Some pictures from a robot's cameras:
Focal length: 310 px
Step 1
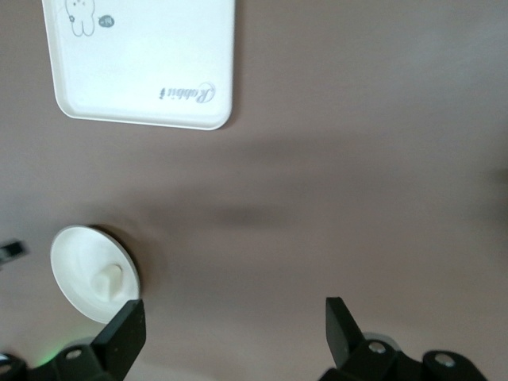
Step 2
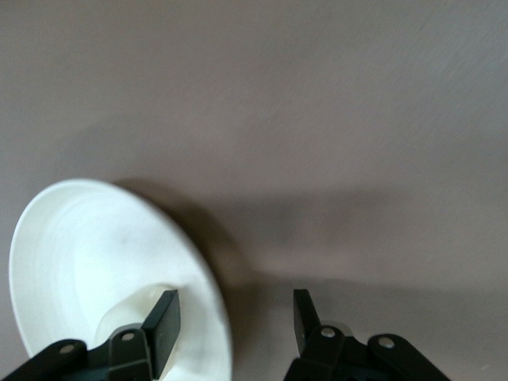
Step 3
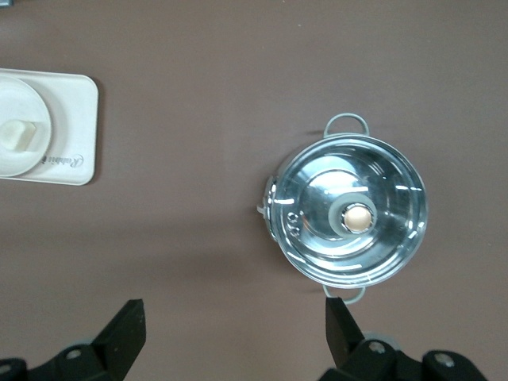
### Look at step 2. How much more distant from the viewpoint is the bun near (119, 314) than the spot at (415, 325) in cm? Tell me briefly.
Approximately 2.4 cm.

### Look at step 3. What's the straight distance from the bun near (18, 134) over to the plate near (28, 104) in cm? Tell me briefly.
~6.7 cm

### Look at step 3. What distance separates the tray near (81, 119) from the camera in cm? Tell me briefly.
I'd say 62.3 cm.

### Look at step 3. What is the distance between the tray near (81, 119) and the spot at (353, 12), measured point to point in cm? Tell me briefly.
Estimated: 58.0 cm.

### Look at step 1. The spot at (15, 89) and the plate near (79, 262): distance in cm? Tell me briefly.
About 33.3 cm, straight-line.

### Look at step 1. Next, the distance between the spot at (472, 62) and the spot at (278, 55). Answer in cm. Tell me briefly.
approx 21.0 cm

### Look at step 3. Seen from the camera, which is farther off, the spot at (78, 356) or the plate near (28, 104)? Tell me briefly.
It's the plate near (28, 104).

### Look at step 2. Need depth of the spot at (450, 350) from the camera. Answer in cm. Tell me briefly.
The spot at (450, 350) sits about 15.1 cm away.

